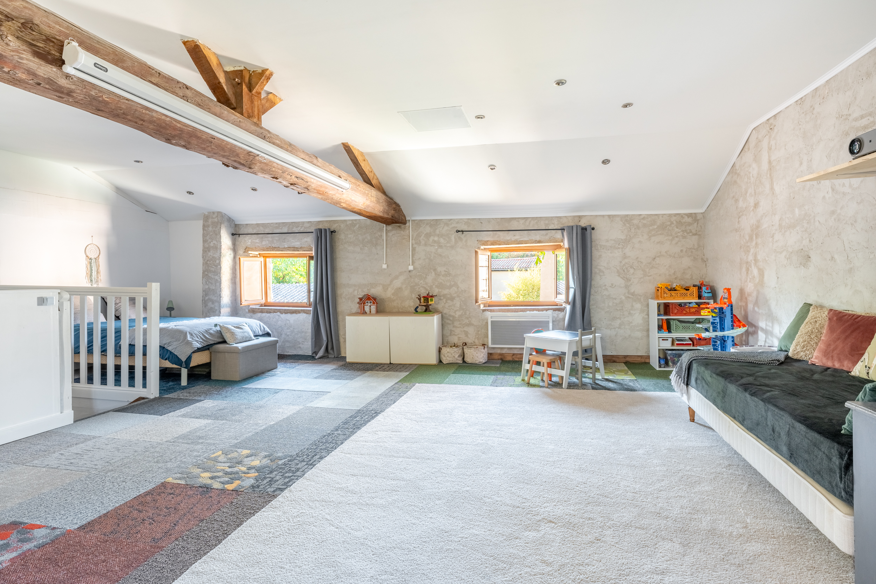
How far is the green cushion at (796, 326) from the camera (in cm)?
377.9
